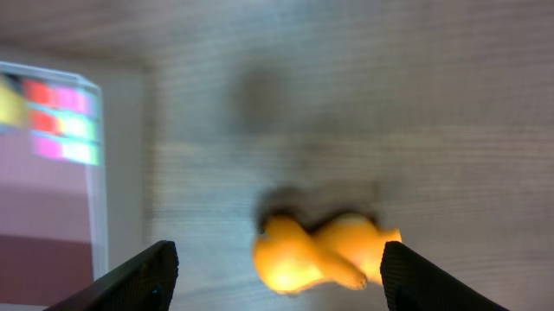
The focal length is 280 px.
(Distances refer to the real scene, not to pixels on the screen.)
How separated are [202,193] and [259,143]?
0.08 meters

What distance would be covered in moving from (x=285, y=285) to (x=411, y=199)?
16.2cm

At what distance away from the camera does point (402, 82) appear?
0.26m

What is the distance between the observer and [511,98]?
27.0cm

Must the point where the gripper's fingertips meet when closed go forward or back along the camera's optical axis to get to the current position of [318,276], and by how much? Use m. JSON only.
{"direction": "forward", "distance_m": 0.159}

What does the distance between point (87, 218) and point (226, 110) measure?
0.612 ft

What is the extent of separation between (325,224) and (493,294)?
9.89 inches

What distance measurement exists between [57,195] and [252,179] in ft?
0.64

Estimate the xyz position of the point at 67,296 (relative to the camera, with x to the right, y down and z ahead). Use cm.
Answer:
(-23.8, 16.4, 31.9)

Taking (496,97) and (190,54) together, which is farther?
(496,97)

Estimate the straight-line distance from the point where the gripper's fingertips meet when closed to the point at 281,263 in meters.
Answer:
0.17

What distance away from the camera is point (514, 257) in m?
0.34

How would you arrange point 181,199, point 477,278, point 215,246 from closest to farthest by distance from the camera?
point 181,199 → point 215,246 → point 477,278

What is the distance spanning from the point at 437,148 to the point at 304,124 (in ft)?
0.46

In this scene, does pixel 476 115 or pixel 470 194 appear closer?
pixel 476 115

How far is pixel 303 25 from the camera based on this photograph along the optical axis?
0.782 feet

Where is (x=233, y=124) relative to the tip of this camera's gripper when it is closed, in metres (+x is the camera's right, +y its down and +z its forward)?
(-0.038, -0.063, 0.169)

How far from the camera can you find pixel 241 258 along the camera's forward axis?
0.32 meters

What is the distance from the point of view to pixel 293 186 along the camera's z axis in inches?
11.37

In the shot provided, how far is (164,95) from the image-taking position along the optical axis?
0.825 feet

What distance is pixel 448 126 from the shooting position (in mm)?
276

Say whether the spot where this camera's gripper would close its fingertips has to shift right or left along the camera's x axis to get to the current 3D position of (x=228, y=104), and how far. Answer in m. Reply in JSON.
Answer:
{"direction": "left", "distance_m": 0.042}

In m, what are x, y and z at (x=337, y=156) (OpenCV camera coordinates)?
(0.062, 0.002, 0.280)

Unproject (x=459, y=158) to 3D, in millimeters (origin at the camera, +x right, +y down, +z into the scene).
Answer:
(191, 4, 288)

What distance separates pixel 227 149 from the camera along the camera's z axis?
0.891ft

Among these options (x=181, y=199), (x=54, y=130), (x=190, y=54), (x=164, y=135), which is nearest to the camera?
(x=54, y=130)

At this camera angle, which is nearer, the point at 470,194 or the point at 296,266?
the point at 296,266
